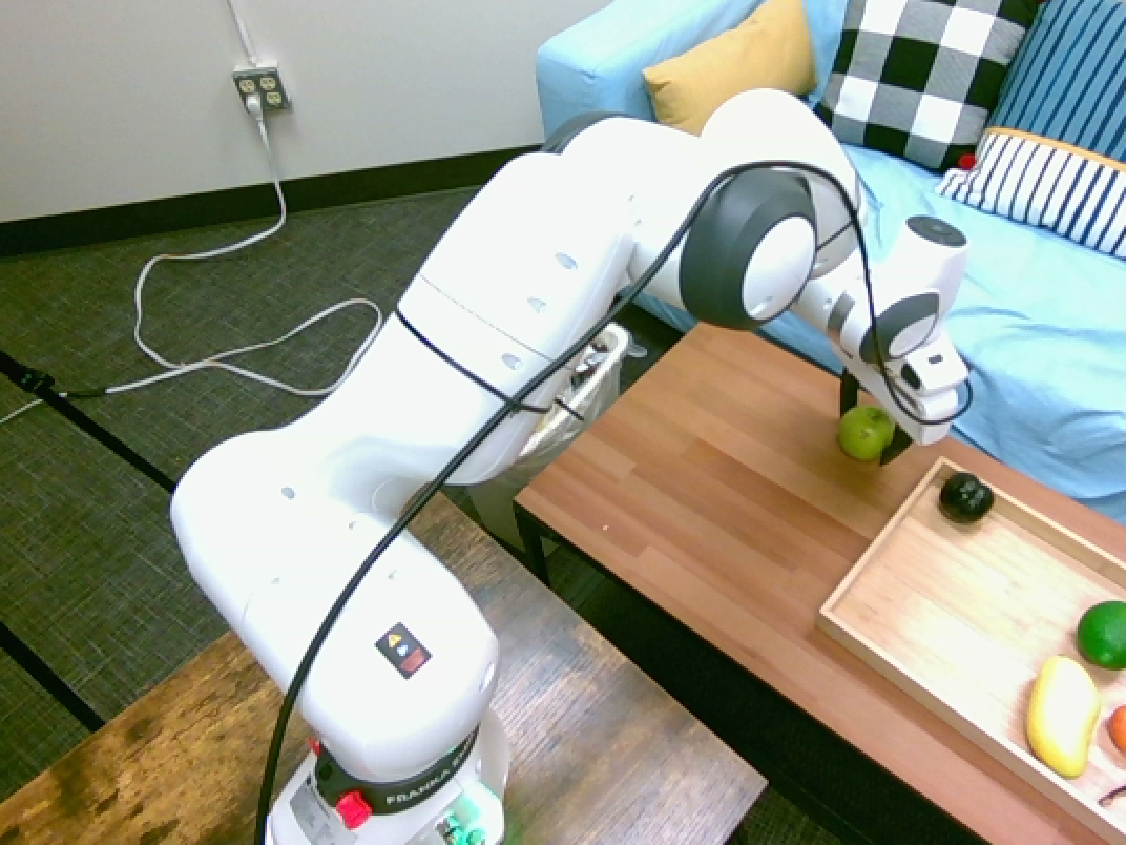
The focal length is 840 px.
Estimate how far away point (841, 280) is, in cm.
88.2
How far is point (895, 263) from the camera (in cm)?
87.4
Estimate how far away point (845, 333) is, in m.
0.880
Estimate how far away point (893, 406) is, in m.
1.024
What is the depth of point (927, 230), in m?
0.881
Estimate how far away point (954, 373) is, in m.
0.952
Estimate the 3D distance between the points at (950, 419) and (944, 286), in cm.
17.3
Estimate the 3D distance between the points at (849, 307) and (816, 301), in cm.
4.1
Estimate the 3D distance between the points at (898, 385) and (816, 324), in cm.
16.8
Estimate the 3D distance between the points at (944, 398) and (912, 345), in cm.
11.0
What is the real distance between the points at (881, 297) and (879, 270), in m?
0.037
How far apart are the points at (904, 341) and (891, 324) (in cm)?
3.4
